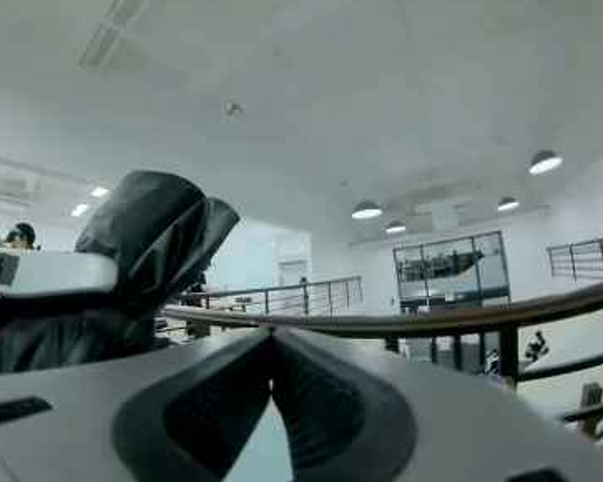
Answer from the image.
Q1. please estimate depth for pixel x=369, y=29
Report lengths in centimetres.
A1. 213.7 cm.

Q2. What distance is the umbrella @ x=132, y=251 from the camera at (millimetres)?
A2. 150 mm.

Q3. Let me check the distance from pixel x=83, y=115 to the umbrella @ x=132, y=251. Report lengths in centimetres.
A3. 304.3 cm.

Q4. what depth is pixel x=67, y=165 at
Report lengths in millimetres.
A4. 1815 mm.

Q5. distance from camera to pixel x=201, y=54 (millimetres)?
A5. 2202 mm.

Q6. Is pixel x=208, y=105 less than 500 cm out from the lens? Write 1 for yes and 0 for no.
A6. 1

